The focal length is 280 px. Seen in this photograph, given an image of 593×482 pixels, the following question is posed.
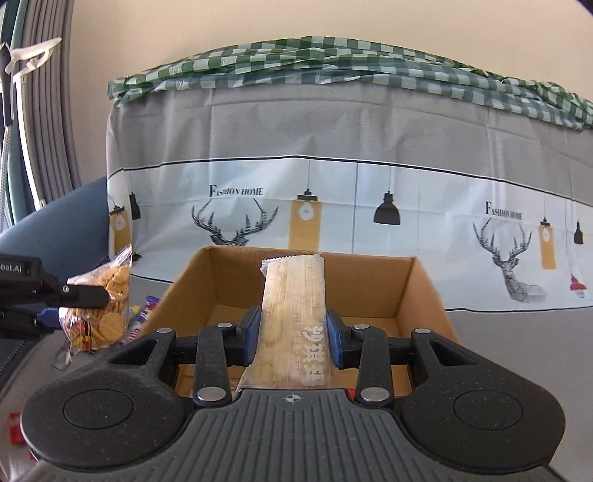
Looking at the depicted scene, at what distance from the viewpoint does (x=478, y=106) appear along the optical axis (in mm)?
471

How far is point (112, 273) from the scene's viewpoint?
19.0 cm

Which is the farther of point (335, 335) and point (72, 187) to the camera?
point (72, 187)

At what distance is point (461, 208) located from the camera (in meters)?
0.514

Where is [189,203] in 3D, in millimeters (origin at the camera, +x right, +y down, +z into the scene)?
(-232, -100, 579)

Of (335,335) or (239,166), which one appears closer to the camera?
(335,335)

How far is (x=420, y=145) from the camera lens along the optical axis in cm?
50.8

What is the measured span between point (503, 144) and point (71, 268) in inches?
37.67

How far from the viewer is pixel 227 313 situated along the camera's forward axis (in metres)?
0.384

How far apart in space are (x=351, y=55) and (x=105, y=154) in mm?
841

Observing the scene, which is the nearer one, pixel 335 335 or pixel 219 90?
pixel 335 335

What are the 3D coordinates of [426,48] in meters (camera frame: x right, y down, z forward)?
(0.360, -0.543, 0.540)

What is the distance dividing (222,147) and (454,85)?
0.538 meters

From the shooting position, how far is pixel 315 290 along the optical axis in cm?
13.7

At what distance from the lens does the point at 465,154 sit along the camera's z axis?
0.498m

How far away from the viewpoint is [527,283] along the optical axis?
45.4 cm

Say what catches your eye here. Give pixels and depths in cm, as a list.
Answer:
- long wafer packet [292,300]: 13.4 cm
- cardboard box [427,293]: 28.3 cm

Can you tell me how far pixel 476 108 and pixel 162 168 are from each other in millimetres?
738
